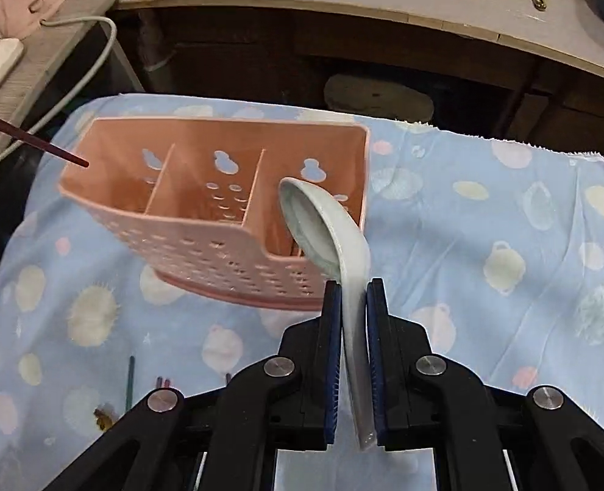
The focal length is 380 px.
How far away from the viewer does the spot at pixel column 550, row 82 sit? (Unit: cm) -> 52.0 cm.
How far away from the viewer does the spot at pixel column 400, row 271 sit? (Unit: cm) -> 29.9 cm.
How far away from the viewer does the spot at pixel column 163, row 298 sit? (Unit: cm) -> 32.0 cm.
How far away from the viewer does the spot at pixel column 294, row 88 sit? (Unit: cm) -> 75.6 cm.
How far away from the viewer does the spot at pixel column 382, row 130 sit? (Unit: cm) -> 35.9 cm.
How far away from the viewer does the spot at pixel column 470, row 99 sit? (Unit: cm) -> 79.5 cm.
